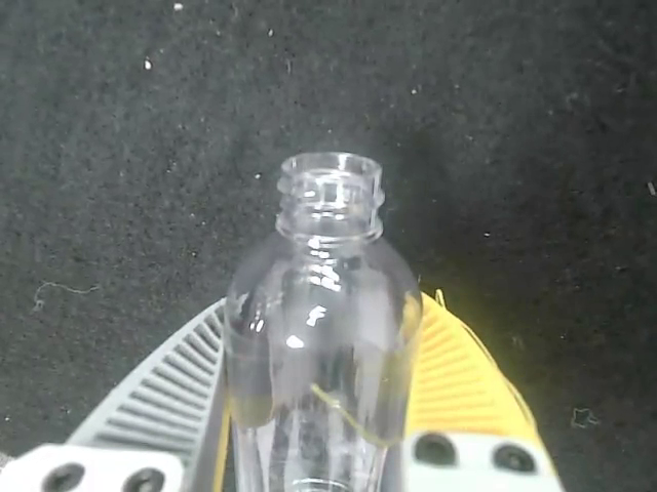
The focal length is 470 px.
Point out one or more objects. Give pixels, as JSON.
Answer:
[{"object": "clear bottle", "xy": [319, 350]}]

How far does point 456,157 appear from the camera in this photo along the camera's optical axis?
0.117 meters

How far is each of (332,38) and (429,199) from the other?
0.153 ft

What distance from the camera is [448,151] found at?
0.382 ft

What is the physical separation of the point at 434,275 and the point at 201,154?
0.071m

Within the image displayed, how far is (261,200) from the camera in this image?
0.128 metres

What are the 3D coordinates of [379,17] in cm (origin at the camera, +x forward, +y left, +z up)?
(11.0, -1.5, 5.2)

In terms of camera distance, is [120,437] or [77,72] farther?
[77,72]

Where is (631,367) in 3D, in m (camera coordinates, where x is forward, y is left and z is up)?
(0.126, -0.085, -0.034)

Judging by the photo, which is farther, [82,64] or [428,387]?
[82,64]

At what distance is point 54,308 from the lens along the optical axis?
15.0 cm

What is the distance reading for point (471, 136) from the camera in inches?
4.51

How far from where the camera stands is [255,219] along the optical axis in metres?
0.130

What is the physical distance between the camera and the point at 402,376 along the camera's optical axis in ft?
0.314

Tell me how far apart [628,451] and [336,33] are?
14.2cm

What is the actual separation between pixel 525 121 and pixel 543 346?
0.061 meters

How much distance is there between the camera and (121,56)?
0.123 meters

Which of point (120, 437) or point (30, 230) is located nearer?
point (120, 437)
